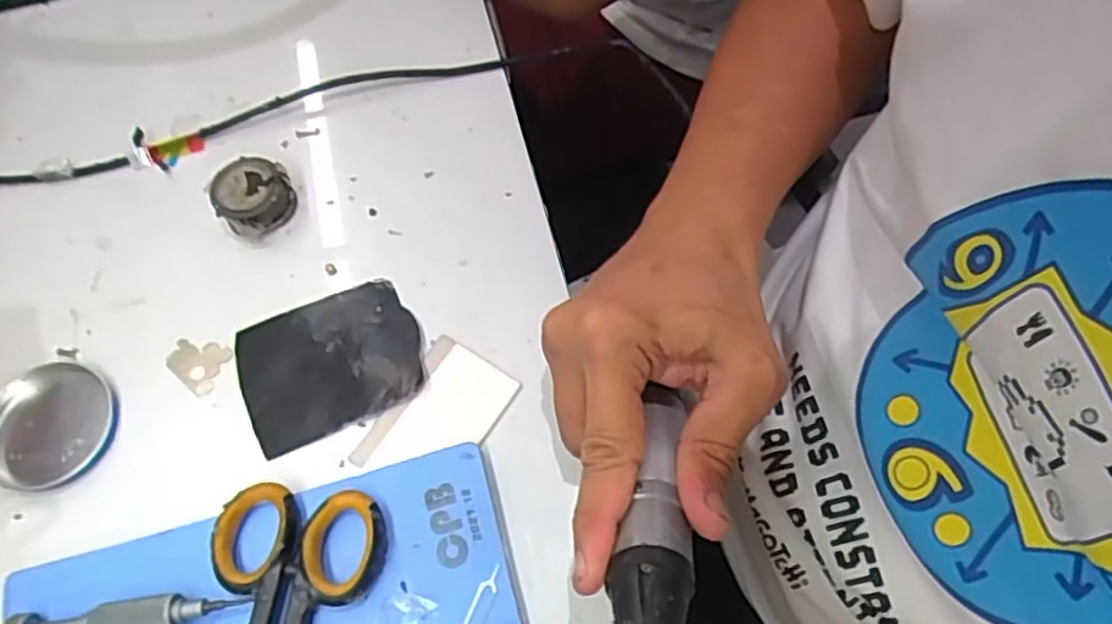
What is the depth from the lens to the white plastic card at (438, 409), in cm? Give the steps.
Opposite edges: (461, 344), (365, 469)
Physical size across the line of sight ≈ 7.7 cm
Apparent size = sqrt((461 - 365)^2 + (469 - 344)^2) = 158 px
Focal length ≈ 750 px
Distance = focal length * physical size / apparent size = 750 * 7.7 / 158 = 36.6 cm
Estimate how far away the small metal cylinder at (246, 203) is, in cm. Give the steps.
Opposite edges: (216, 215), (289, 176)
Physical size across the line of sight ≈ 4.6 cm
Apparent size = sqrt((289 - 216)^2 + (215 - 176)^2) = 83 px
Distance = focal length * physical size / apparent size = 750 * 4.6 / 83 = 41.6 cm
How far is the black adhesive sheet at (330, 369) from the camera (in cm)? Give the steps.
Opposite edges: (244, 403), (421, 330)
Physical size across the line of sight ≈ 9.8 cm
Apparent size = sqrt((421 - 244)^2 + (403 - 330)^2) = 191 px
Distance = focal length * physical size / apparent size = 750 * 9.8 / 191 = 38.5 cm
